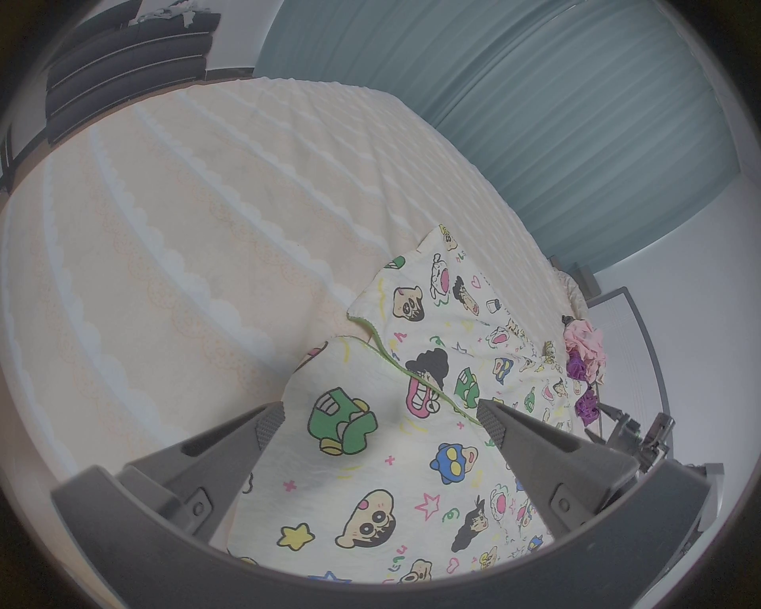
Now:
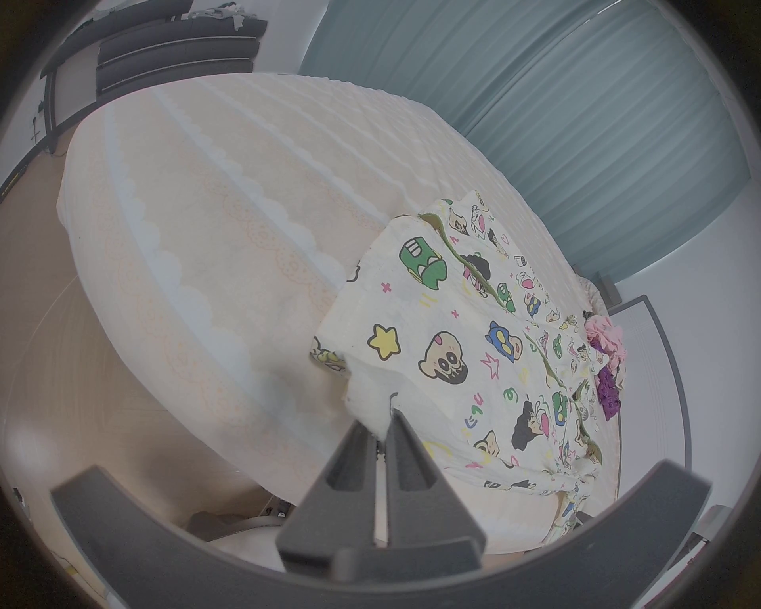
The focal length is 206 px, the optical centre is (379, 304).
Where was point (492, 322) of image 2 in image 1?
[442, 444]
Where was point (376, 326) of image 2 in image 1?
[283, 528]
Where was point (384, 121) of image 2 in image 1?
[323, 134]
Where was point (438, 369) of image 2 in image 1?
[358, 537]
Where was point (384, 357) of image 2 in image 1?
[297, 548]
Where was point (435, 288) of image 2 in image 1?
[361, 448]
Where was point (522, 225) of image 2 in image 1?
[498, 237]
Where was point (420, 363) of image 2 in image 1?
[337, 539]
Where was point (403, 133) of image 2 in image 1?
[348, 147]
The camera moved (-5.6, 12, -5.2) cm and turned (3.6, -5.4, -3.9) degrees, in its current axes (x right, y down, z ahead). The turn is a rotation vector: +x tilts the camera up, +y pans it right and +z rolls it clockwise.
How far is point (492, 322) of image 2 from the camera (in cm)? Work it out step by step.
Match in image 1: (442, 444)
Lens distortion: too large to triangulate
Depth ≈ 19.5 cm
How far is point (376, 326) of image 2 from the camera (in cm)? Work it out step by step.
Match in image 1: (283, 528)
Lens distortion: too large to triangulate
Depth ≈ 12.5 cm
